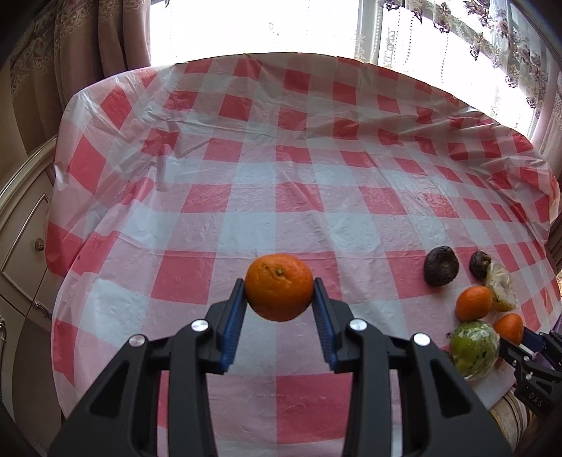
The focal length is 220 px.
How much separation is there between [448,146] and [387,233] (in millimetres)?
432

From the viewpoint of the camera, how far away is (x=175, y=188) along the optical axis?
0.859 ft

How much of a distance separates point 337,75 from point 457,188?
0.352m

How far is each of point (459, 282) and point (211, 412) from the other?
26.5 centimetres

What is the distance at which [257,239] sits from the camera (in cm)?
21.2

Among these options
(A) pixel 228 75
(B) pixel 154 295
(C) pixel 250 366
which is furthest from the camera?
(A) pixel 228 75

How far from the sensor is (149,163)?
0.278m

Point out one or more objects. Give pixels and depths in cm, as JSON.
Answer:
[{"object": "red-checked tablecloth", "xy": [281, 176], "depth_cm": 28.6}]

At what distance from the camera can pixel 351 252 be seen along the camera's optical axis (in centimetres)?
20.2

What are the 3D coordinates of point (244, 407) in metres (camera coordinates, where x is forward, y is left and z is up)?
(0.111, 0.024, -0.121)

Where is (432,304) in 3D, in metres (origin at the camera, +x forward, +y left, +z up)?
(0.161, -0.146, -0.070)

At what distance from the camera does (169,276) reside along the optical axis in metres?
0.180

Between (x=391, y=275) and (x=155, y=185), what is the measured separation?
1.011 feet

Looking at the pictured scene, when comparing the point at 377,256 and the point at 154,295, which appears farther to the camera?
the point at 377,256

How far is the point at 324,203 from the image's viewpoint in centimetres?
25.1

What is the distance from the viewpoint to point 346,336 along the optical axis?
0.229 ft

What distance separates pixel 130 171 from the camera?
256 mm

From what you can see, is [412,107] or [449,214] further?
[412,107]
